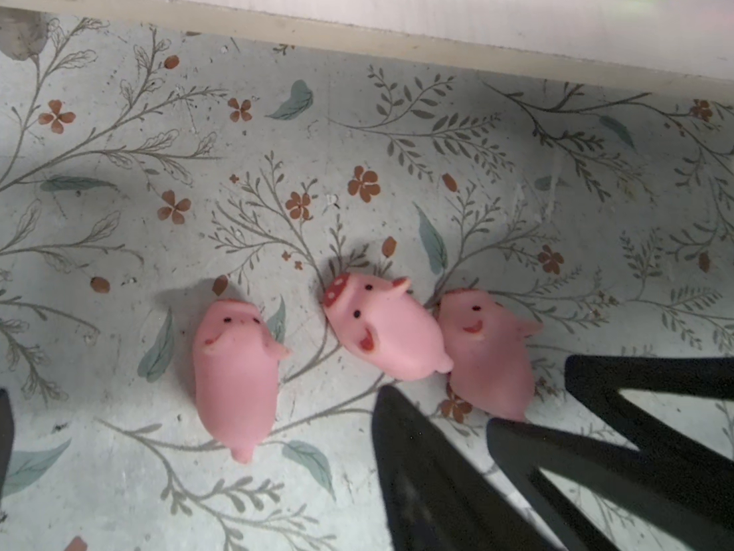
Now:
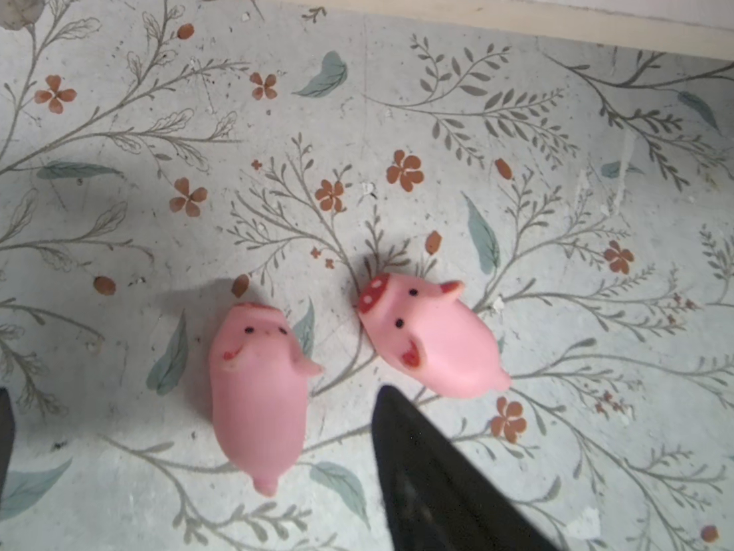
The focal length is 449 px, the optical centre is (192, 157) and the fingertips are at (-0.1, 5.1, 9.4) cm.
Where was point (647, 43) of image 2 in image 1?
[556, 75]
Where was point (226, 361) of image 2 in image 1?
[206, 346]
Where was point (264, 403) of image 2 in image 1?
[240, 383]
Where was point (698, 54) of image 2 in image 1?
[604, 84]
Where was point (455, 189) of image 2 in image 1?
[407, 200]
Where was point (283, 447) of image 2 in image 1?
[257, 422]
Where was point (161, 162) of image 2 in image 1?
[150, 176]
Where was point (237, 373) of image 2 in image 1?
[216, 356]
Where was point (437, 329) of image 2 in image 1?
[390, 320]
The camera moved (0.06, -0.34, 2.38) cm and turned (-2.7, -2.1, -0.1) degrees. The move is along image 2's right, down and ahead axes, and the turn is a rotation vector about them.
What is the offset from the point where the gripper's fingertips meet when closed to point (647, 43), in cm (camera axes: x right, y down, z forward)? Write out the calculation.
Match in image 1: (556, 75)
Lens distortion: small
With the camera's turn undone = (556, 75) rotated by (2.7, 2.1, 0.1) degrees = (588, 51)
Shift in x = 588 - 647 = -59 px
Pixels from centre = 588 - 192 = 396 px
Depth = (focal length * move right - pixels from centre * move ahead) / shift = (449 * 0.06 - 396 * 2.38) / (-59) = (26.94 - 942.48) / (-59) = -915.54 / (-59) = 15.5 cm
Right of the camera ~ 15.8 cm
Down from the camera ~ -3.7 cm
From the fingertips = (right, down, depth) - fingertips = (15.8, -3.7, 15.5) - (-0.1, 5.1, 9.4) = (15.9, -8.8, 6.1) cm
Would the fingertips close on that exact spot? no
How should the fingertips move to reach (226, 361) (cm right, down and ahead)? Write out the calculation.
Match in image 1: (206, 346)
Lens distortion: small
With the camera's turn undone = (206, 346) rotated by (2.7, 2.1, 0.1) degrees = (222, 322)
Shift in y = 322 - 361 = -39 px
Pixels from centre = 322 - 157 = 165 px
Depth = (focal length * move down - pixels from centre * move ahead) / shift = (449 * (-0.34) - 165 * 2.38) / (-39) = (-152.66 - 392.7) / (-39) = -545.36 / (-39) = 14.0 cm
Right of the camera ~ 1.1 cm
Down from the camera ~ 6.0 cm
From the fingertips = (right, down, depth) - fingertips = (1.1, 6.0, 14.0) - (-0.1, 5.1, 9.4) = (1.2, 0.9, 4.6) cm
Would the fingertips close on that exact spot? no
